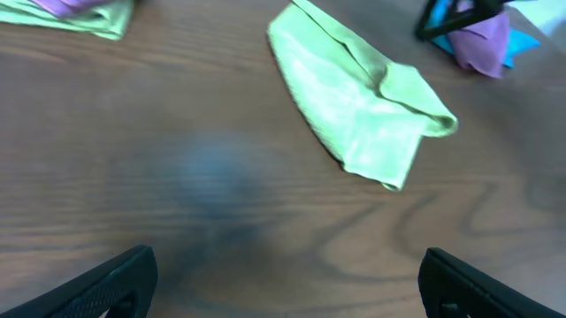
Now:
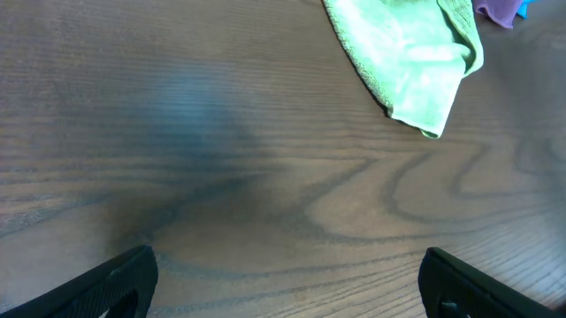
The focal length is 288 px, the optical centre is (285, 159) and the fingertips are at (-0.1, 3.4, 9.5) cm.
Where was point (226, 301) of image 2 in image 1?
out of view
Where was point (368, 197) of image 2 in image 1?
[378, 238]
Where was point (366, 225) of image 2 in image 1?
[380, 265]
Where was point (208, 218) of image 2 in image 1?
[230, 260]
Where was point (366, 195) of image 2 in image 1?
[376, 236]
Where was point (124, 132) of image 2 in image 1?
[157, 188]
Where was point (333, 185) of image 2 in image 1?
[343, 227]
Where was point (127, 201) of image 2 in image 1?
[162, 247]
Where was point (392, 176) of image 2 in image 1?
[399, 217]
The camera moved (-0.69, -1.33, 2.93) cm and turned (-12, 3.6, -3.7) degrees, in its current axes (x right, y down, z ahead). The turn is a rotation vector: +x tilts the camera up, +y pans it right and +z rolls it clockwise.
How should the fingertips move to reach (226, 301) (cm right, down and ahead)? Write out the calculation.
Match in image 1: out of view, so can't triangulate
Depth ≈ 18.4 cm
Right of the camera = (x - centre x) * depth / focal length = (226 - 285) * 18.4 / 288 = -3.8 cm
Down from the camera = (y - centre y) * depth / focal length = (301 - 159) * 18.4 / 288 = 9.1 cm
Offset = (right, down, depth) - fingertips = (-3.8, 9.1, 18.4) - (-0.1, 3.4, 9.5) = (-3.7, 5.7, 8.9) cm
Would the fingertips close on that exact spot? no
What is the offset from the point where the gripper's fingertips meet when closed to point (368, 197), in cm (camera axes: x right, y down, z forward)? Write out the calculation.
Match in image 1: (378, 238)
Lens distortion: small
Corrected for the turn = (378, 238) rotated by (12, -3.6, 3.7) degrees = (352, 180)
Shift in y = 180 - 197 = -17 px
Pixels from centre = 180 - 159 = 21 px
Depth = (focal length * move down - pixels from centre * move ahead) / shift = (288 * (-1.33) - 21 * 2.93) / (-17) = (-383.04 - 61.53) / (-17) = -444.57 / (-17) = 26.2 cm
Right of the camera = (x - centre x) * depth / focal length = (368 - 285) * 26.2 / 288 = 7.6 cm
Down from the camera = (y - centre y) * depth / focal length = (197 - 159) * 26.2 / 288 = 3.5 cm
Offset = (right, down, depth) - fingertips = (7.6, 3.5, 26.2) - (-0.1, 3.4, 9.5) = (7.7, 0.1, 16.7) cm
Would the fingertips close on that exact spot? no
